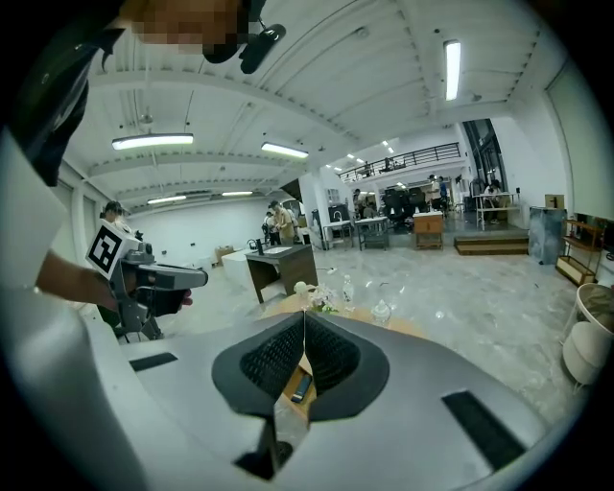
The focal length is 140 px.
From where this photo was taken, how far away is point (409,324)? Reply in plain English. From the lens, point (409,324) is about 58.1cm away.
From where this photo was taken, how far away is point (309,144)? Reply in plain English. From the lens, point (309,144) is about 304.9cm away.
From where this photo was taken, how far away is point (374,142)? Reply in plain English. From the lens, point (374,142) is about 287.5cm away.
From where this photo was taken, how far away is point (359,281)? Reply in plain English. From the lens, point (359,281) is about 204.5cm away.
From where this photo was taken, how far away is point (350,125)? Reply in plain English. From the lens, point (350,125) is about 243.6cm away.
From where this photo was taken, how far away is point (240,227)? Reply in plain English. From the lens, point (240,227) is about 570.9cm away.
